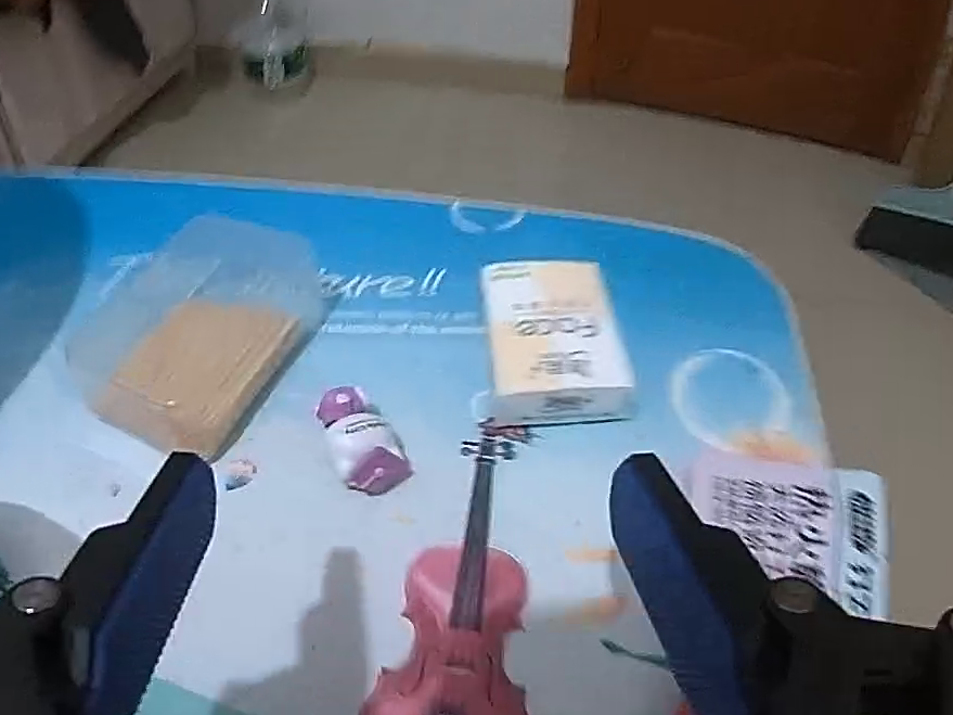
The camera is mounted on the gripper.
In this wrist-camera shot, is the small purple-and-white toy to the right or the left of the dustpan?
Left
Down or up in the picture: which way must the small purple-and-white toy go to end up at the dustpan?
Up
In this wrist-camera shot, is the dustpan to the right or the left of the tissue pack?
Right
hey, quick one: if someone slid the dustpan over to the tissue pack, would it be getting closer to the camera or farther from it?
Closer
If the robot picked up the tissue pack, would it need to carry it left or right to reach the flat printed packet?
Right
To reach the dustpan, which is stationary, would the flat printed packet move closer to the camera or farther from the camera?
Farther
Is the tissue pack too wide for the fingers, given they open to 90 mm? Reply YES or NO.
NO
